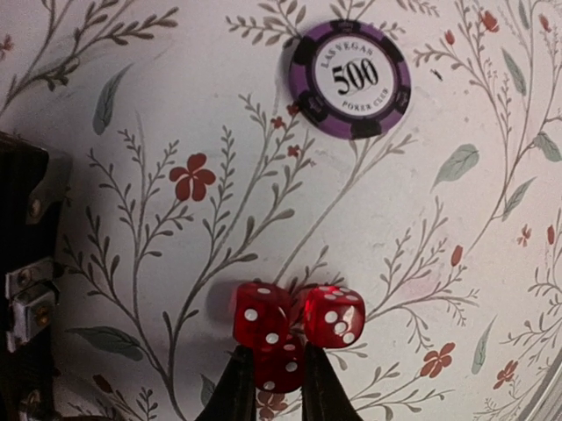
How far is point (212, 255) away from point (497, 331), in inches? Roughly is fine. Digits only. 5
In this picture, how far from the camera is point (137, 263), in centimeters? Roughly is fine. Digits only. 9
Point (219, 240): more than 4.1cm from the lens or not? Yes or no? yes
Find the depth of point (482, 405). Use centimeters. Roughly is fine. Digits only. 11
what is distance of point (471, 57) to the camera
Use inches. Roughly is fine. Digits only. 4
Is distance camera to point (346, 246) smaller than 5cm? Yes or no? no
